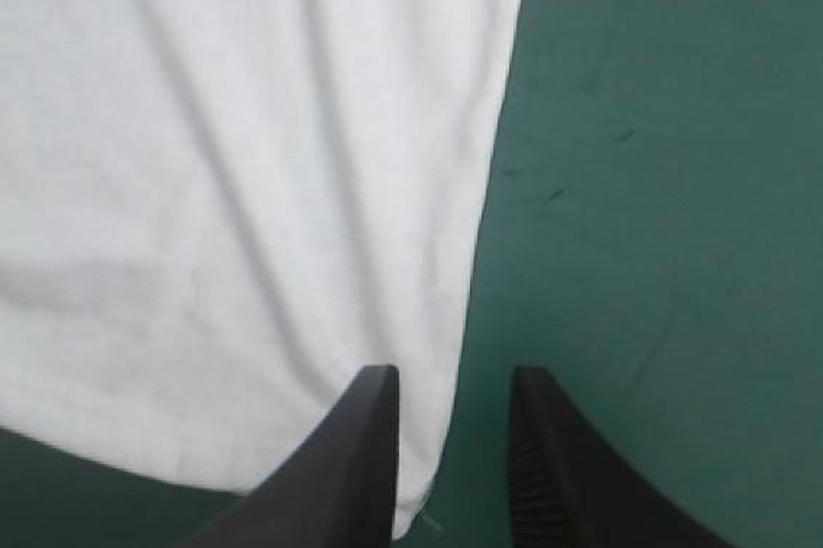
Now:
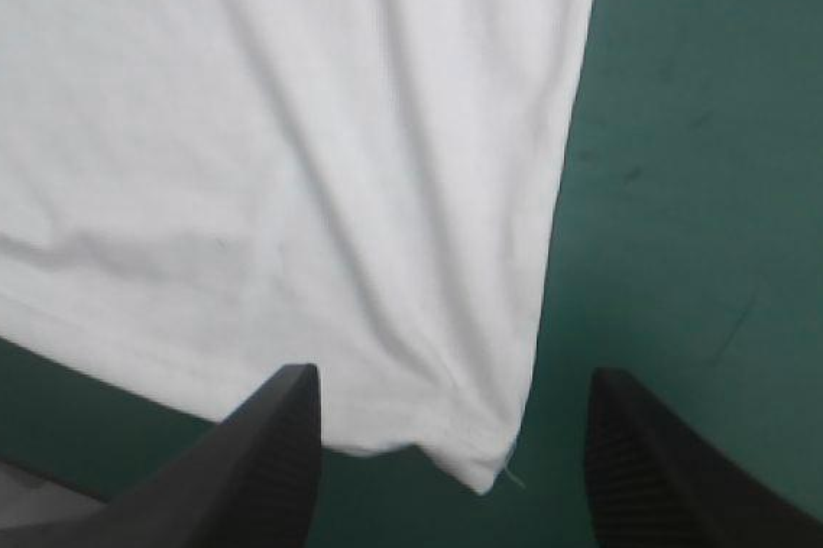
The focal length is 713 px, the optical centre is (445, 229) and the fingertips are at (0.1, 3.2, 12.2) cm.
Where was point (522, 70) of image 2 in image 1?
[448, 79]
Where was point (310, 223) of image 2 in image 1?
[225, 247]
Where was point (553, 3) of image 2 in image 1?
[480, 7]
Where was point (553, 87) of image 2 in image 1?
[478, 98]
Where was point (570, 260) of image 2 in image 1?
[493, 286]
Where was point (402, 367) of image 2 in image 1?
[319, 404]
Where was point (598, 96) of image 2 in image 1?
[524, 110]
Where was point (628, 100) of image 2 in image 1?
[552, 116]
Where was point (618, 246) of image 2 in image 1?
[540, 270]
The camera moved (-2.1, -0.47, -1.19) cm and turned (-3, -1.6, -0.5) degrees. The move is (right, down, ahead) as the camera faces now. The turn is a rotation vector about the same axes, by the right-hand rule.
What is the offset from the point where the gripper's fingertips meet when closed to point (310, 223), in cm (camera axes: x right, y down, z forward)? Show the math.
Same point in image 1: (225, 247)
Lens distortion: small
Corrected for the turn = (225, 247) rotated by (3, 1.6, 0.5) degrees = (247, 208)
Shift in x = 247 - 310 = -63 px
Pixels from centre = 247 - 445 = -198 px
Depth = (focal length * move right - pixels from centre * move ahead) / shift = (713 * (-2.1) - (-198) * (-1.19)) / (-63) = (-1497.3 - 235.62) / (-63) = -1732.92 / (-63) = 27.5 cm
Right of the camera = (x - centre x) * depth / focal length = (310 - 445) * 27.5 / 713 = -5.2 cm
Down from the camera = (y - centre y) * depth / focal length = (223 - 229) * 27.5 / 713 = -0.2 cm
Offset = (right, down, depth) - fingertips = (-5.2, -0.2, 27.5) - (0.1, 3.2, 12.2) = (-5.3, -3.4, 15.3) cm
Would closing now pinch that exact spot? no
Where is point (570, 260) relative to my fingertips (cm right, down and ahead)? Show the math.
Same point in image 1: (493, 286)
Lens distortion: small
Corrected for the turn = (493, 286) rotated by (3, 1.6, 0.5) degrees = (513, 249)
Shift in x = 513 - 570 = -57 px
Pixels from centre = 513 - 445 = 68 px
Depth = (focal length * move right - pixels from centre * move ahead) / shift = (713 * (-2.1) - 68 * (-1.19)) / (-57) = (-1497.3 - (-80.92)) / (-57) = -1416.38 / (-57) = 24.8 cm
Right of the camera = (x - centre x) * depth / focal length = (570 - 445) * 24.8 / 713 = 4.3 cm
Down from the camera = (y - centre y) * depth / focal length = (260 - 229) * 24.8 / 713 = 1.1 cm
Offset = (right, down, depth) - fingertips = (4.3, 1.1, 24.8) - (0.1, 3.2, 12.2) = (4.2, -2.1, 12.6) cm
Would closing now pinch that exact spot? no
